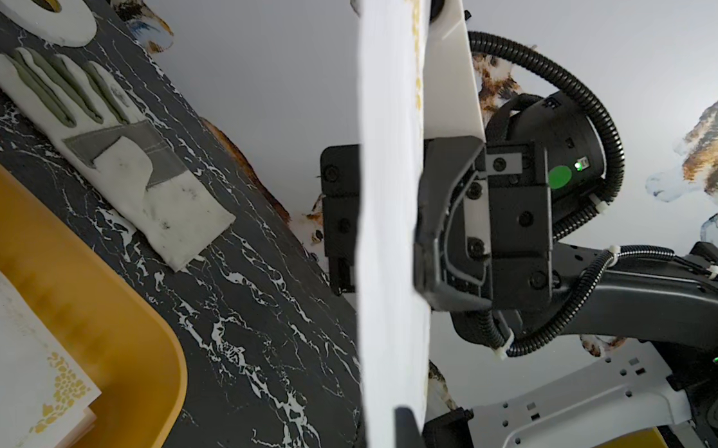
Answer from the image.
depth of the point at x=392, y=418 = 80 mm
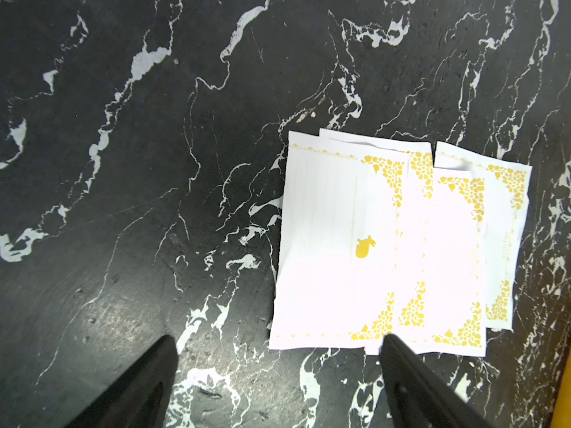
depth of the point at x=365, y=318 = 192 mm
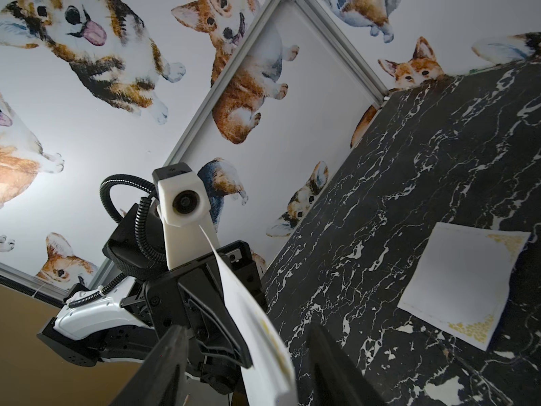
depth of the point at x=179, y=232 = 171 mm
